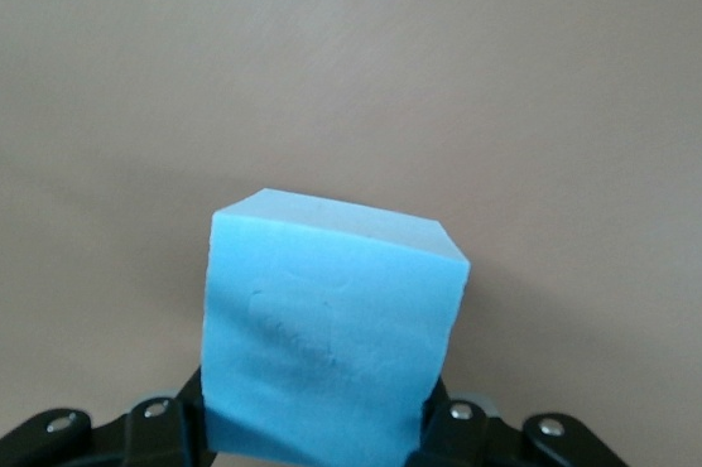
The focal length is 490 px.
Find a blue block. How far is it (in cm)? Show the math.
Position in the image: (333, 298)
Edge pixels: (205, 310), (442, 360)
Size in pixels = sqrt((442 - 205)^2 + (360 - 310)^2) = 242 px
Actual size: about 6.0 cm
Depth = focal length * actual size / size in pixels = 490 * 6.0 / 242 = 12.1 cm
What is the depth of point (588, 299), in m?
0.199
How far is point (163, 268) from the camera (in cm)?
20.1
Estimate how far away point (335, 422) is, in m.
0.123
